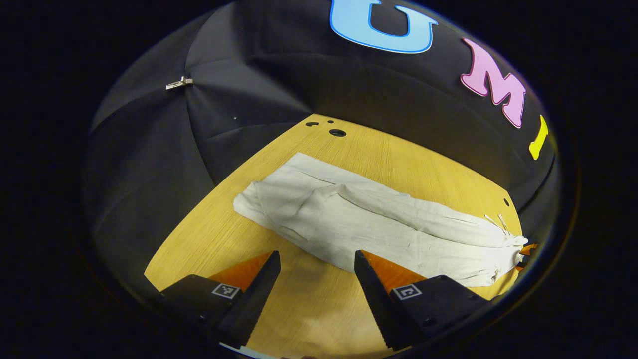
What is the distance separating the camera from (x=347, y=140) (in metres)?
0.48

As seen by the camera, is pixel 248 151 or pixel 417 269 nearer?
pixel 417 269

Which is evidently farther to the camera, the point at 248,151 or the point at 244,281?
the point at 248,151

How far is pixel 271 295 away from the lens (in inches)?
5.37

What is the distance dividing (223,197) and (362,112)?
0.57 metres

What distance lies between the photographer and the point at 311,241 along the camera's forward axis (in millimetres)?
201

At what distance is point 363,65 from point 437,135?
0.41 m

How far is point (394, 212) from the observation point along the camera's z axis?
9.90 inches

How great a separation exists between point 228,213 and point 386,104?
600mm

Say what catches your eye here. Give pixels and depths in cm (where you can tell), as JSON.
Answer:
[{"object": "wooden table", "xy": [398, 159], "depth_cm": 44.5}, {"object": "cuffs", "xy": [259, 199], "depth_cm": 23.6}, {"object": "black cloth wall", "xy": [279, 85], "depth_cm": 51.1}, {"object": "waist", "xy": [508, 246]}]

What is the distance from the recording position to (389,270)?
9.4 cm

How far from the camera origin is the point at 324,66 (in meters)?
0.42

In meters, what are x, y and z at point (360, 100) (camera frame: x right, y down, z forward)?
(0.154, -0.344, 0.512)

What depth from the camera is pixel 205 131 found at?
475 mm

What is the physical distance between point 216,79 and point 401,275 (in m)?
0.72

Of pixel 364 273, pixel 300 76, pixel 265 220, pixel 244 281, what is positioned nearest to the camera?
pixel 244 281

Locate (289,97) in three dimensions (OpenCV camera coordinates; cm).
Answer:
(-11.9, -39.3, 56.2)

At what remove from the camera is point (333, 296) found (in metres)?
0.15
